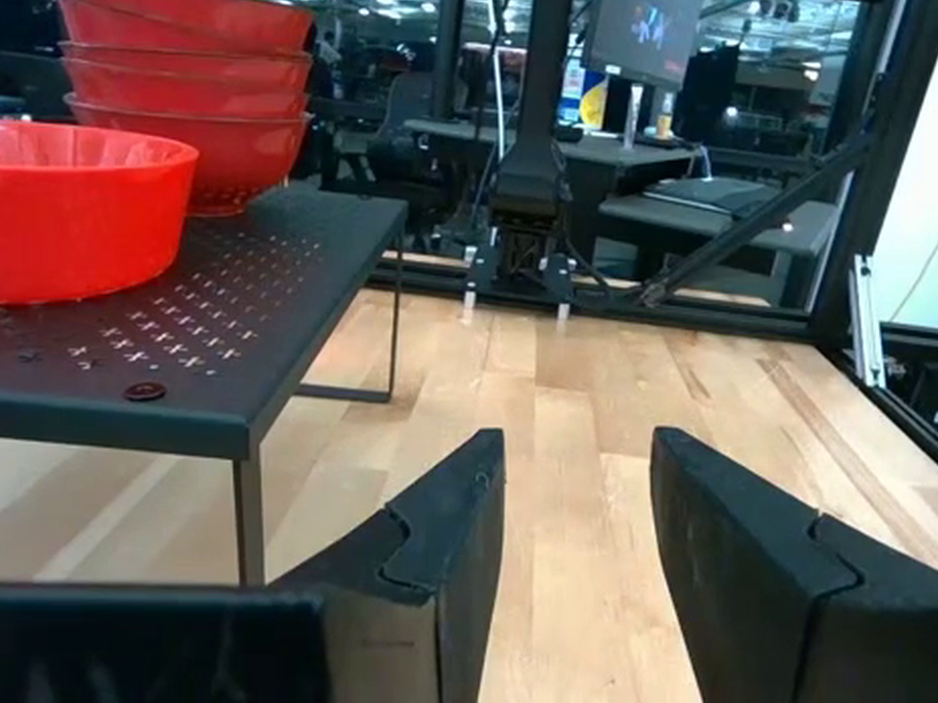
Facing the same way as the lens, would the plain glossy red bowl seen at (19,213) be off to your right or left?
(A) left
(B) right
Answer: (A) left
The red mini bowl seen at (280,71) should sit in the middle of the final image. Trimming is not allowed, only adding canvas: which side, left or right?
(A) right
(B) left
Answer: (B) left
